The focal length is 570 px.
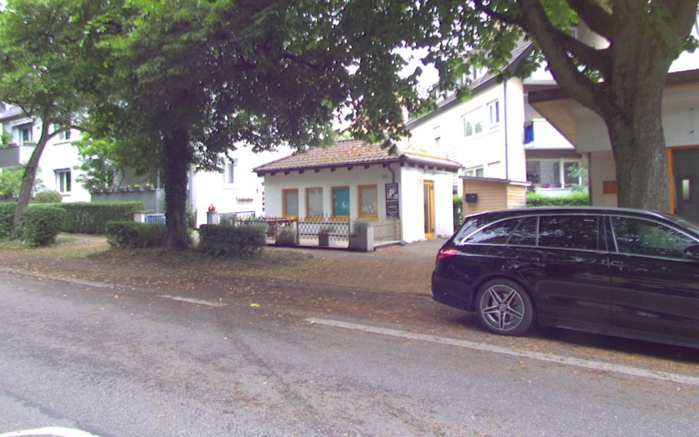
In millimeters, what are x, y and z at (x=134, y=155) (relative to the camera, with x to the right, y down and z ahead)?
(-6585, -1887, 16898)

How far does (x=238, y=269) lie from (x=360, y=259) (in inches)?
150

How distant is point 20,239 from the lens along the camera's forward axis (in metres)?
18.9

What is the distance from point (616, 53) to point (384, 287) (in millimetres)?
5156

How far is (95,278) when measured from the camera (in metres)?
11.2

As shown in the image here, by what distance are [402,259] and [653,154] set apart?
747 centimetres

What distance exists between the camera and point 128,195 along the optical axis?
24.2m

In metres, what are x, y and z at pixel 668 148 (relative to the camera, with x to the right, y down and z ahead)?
(4.49, -0.98, 8.45)

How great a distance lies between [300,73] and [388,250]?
6.00m

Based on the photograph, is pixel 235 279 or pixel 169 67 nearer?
pixel 169 67

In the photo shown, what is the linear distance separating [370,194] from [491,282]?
13.4 metres

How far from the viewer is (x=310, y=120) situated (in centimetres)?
1453

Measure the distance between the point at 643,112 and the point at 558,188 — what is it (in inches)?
682

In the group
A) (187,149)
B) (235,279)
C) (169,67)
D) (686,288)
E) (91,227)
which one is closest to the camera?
(686,288)

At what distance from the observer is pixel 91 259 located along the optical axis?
1512 centimetres

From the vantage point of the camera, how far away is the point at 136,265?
45.0ft

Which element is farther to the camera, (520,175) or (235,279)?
(520,175)

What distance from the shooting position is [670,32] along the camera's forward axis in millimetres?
7051

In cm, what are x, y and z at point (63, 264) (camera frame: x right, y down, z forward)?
(-743, 116, 1431)

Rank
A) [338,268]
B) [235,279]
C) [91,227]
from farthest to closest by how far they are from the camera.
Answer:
1. [91,227]
2. [338,268]
3. [235,279]

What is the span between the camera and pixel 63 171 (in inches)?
1188

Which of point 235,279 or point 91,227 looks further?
point 91,227

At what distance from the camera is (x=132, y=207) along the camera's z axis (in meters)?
22.4
